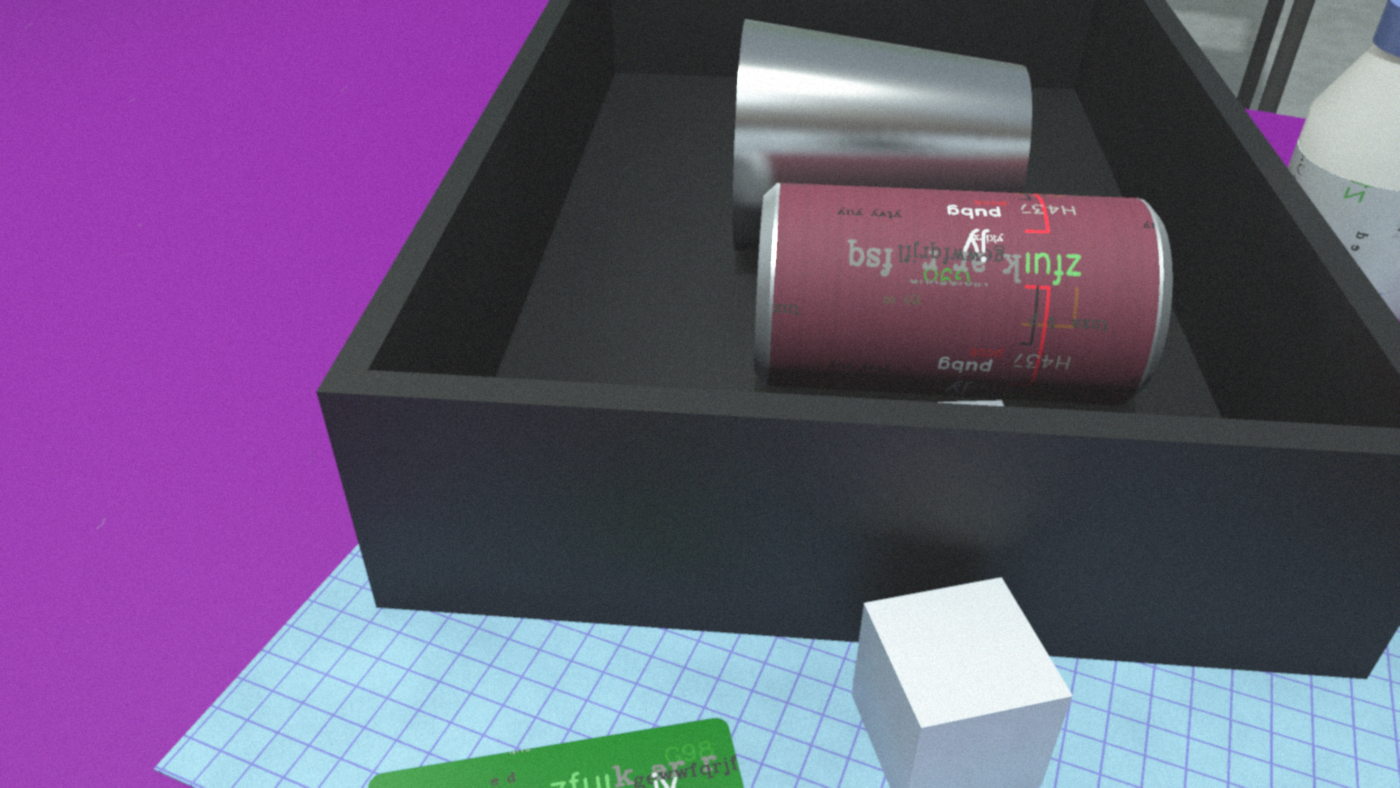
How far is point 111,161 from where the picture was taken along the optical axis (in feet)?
1.672

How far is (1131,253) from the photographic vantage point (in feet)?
1.047

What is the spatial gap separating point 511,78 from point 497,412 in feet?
0.620

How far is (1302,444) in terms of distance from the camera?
0.236 meters

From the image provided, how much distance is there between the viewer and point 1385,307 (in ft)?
0.911

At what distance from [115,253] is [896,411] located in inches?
13.85

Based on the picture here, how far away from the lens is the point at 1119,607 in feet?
0.886

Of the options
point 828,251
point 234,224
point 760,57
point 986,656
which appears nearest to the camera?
point 986,656

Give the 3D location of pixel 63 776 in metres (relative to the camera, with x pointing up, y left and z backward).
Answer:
(-0.090, 0.151, -0.257)

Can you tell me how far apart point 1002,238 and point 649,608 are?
150 millimetres

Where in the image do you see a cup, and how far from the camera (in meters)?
(871, 119), 0.380 meters

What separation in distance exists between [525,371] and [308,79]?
0.306 m

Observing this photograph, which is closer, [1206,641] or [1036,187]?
[1206,641]

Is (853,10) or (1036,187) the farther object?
(853,10)

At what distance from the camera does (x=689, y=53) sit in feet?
1.882

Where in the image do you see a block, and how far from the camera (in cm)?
[957,690], 23.4 cm

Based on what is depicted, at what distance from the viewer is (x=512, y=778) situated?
0.837 feet

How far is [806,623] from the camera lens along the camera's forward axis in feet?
0.933

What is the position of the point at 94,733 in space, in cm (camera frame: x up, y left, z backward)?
(-8.3, 14.8, -26.6)
